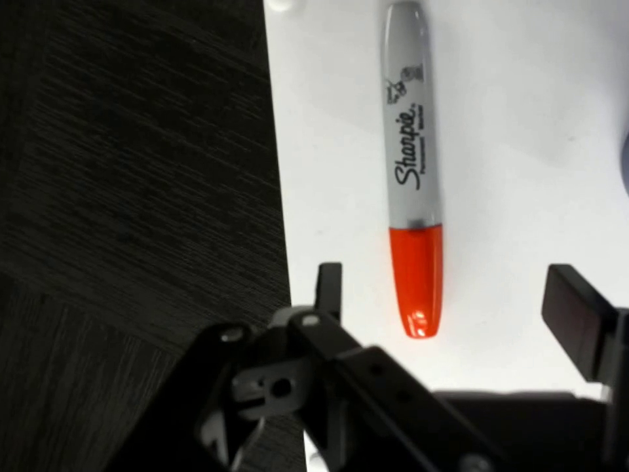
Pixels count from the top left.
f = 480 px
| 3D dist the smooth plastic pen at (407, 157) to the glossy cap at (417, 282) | 5.5 centimeters. |
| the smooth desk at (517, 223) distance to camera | 20.0 centimeters. |
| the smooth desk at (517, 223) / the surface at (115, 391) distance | 105.2 centimeters. |
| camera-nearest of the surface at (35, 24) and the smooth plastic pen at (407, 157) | The smooth plastic pen at (407, 157). |
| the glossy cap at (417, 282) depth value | 20.9 centimeters. |
